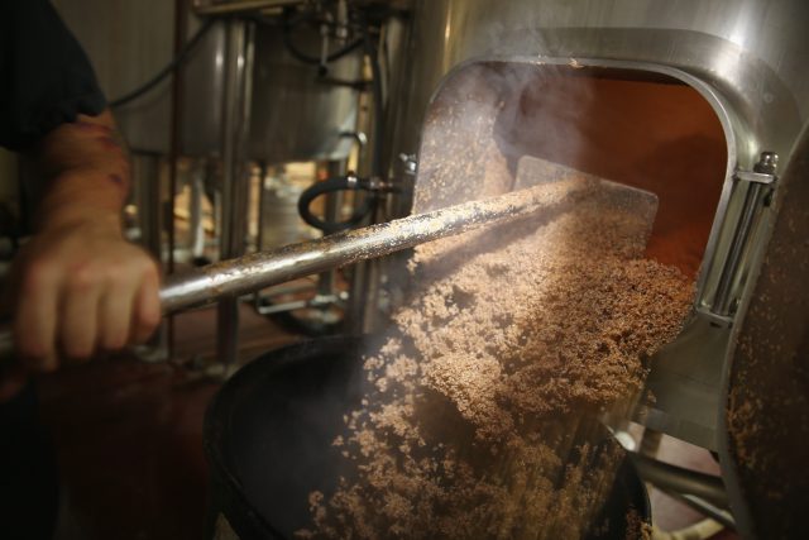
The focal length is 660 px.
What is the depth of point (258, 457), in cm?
120.5
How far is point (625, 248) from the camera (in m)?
1.014
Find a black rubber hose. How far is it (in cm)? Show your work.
Position in the image: (166, 68)
Edge pixels: (113, 108), (212, 25)
Size in pixels = sqrt((212 - 113)^2 + (108 - 25)^2) = 129 px
Actual size ≈ 37.6 cm
Depth = focal length * actual size / size in pixels = 660 * 37.6 / 129 = 192.4 cm
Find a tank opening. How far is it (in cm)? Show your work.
Position in the image: (602, 138)
Edge pixels: (448, 82), (723, 181)
Size in pixels = sqrt((723 - 448)^2 + (181 - 82)^2) = 292 px
Actual size ≈ 53.6 cm
Depth = focal length * actual size / size in pixels = 660 * 53.6 / 292 = 121.2 cm
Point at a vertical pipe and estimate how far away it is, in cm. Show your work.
Position in the image: (234, 172)
Edge pixels: (226, 372), (239, 20)
Size in pixels = sqrt((239 - 226)^2 + (372 - 20)^2) = 352 px
Actual size ≈ 107.1 cm
Depth = focal length * actual size / size in pixels = 660 * 107.1 / 352 = 200.8 cm
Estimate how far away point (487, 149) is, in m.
1.217
